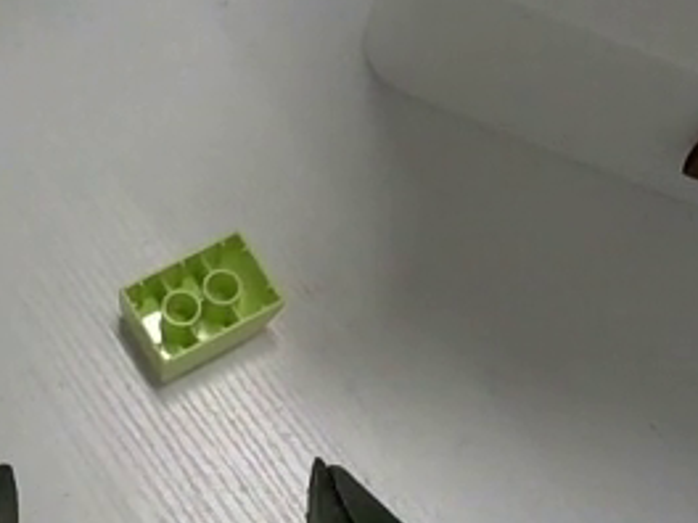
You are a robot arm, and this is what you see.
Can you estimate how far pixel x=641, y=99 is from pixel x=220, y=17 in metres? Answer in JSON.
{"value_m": 0.16}
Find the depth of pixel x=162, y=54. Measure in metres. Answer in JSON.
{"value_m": 0.41}
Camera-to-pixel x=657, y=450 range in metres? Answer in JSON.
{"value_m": 0.38}
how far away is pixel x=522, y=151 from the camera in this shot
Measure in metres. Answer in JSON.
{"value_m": 0.42}
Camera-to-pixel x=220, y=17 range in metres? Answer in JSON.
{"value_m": 0.43}
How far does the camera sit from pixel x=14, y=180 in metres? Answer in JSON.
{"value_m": 0.38}
